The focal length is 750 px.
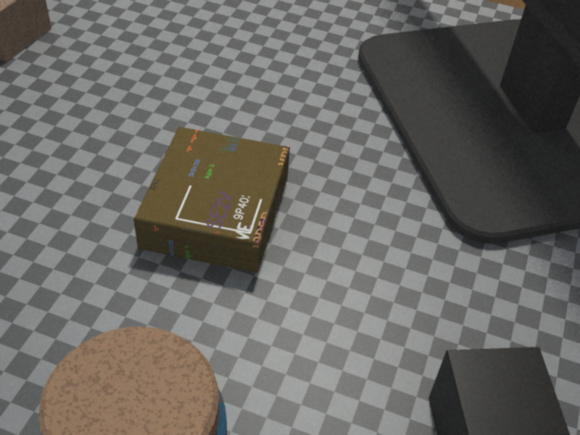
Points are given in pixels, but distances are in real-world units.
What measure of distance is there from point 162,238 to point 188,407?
0.183 m

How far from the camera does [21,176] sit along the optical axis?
0.486m

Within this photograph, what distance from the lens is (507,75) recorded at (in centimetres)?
55.0

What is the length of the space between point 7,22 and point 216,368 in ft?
1.042

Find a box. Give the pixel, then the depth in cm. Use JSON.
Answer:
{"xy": [213, 199], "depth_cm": 44.3}

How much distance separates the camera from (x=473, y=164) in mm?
503

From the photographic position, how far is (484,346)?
1.369ft

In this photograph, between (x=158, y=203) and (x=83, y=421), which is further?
(x=158, y=203)

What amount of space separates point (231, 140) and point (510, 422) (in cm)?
24.2

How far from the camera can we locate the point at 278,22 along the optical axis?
2.045 feet

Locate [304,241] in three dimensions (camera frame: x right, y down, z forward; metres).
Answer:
(0.009, 0.014, 0.462)

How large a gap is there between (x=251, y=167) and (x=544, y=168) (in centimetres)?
19.8

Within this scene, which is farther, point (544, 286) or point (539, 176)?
point (539, 176)

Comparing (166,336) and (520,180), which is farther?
(520,180)

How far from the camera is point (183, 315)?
0.420 metres

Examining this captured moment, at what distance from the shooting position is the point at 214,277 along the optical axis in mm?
439

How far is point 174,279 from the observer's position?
0.437 meters

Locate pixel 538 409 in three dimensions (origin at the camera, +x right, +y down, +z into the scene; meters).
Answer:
(0.112, 0.087, 0.340)
